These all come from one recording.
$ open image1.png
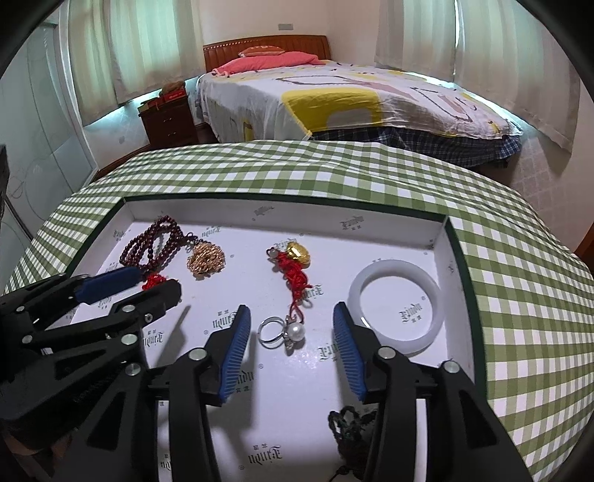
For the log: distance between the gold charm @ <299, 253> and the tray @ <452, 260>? Estimated: 11.3 centimeters.
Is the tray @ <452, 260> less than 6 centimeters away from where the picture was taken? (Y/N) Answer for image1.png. N
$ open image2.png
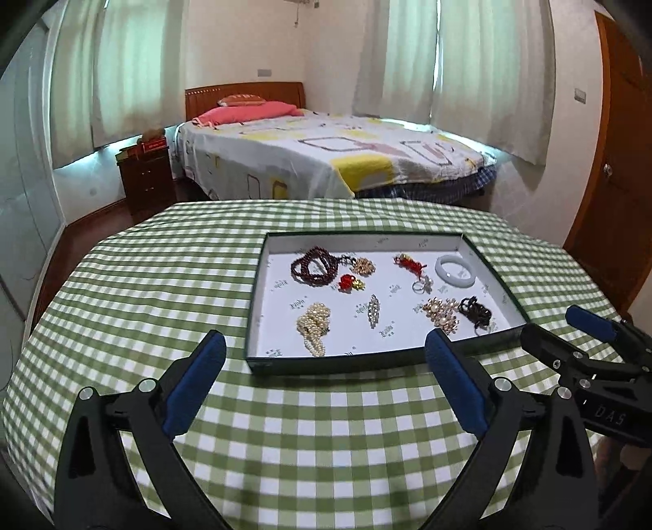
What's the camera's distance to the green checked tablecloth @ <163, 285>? 30.5 centimeters from the camera.
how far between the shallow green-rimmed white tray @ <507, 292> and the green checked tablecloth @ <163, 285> Straight line: 48.2 centimeters.
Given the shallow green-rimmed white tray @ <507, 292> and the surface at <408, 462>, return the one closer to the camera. The surface at <408, 462> is nearer the lens.
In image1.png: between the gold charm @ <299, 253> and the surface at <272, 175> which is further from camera Looks like the surface at <272, 175>.
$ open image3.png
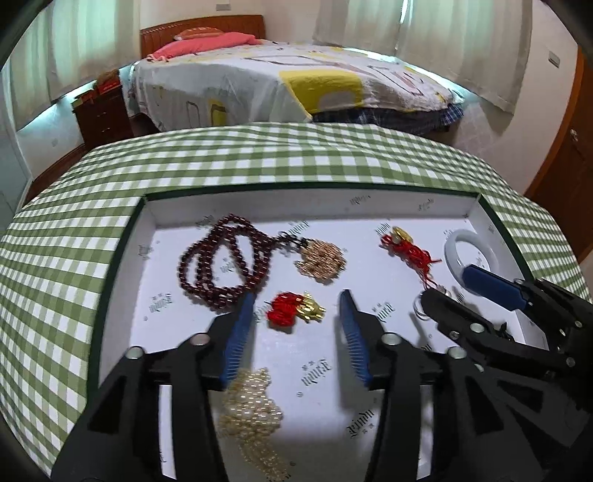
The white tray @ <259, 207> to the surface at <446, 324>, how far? Just about 14.7 centimeters.
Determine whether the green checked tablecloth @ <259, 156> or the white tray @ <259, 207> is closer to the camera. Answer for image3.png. Should be the white tray.
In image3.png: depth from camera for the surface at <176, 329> 12.1 centimeters from the camera.
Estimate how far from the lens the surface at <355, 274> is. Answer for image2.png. Around 34.3 centimeters.
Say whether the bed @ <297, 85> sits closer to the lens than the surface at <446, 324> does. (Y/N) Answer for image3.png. N
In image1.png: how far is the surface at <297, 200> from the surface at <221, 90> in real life My estimate is 92.8 centimeters.
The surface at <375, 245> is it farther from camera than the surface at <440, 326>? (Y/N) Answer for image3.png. Y
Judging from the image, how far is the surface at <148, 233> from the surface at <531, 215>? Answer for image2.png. Roughly 197.4 centimeters.
